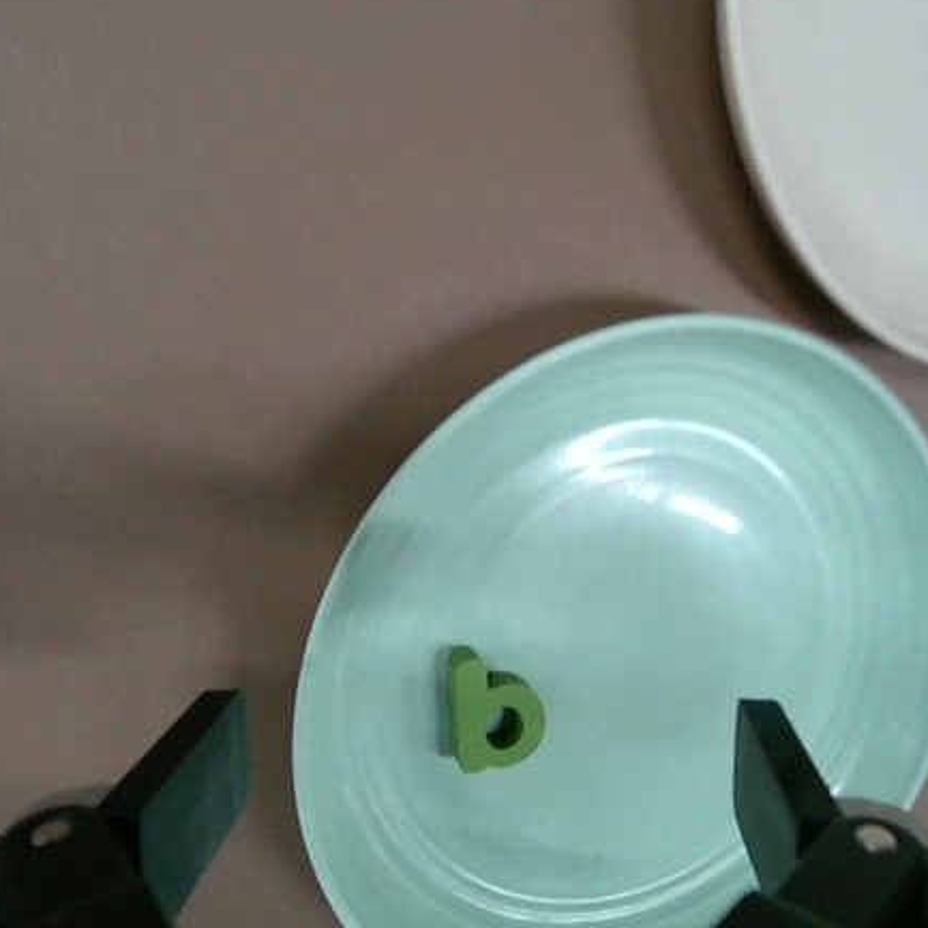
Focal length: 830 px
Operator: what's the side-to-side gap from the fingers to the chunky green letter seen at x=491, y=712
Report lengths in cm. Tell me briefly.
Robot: From here, 0.3 cm to the left.
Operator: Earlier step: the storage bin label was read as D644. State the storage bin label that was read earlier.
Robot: D644
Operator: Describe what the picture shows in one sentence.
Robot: A green letter b lies on a pale green plate between two dark gripper fingers, with part of a white plate at the upper right on a brownish surface.
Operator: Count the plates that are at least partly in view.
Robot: There are two plates in view.
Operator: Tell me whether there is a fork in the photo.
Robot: No, there is no fork.
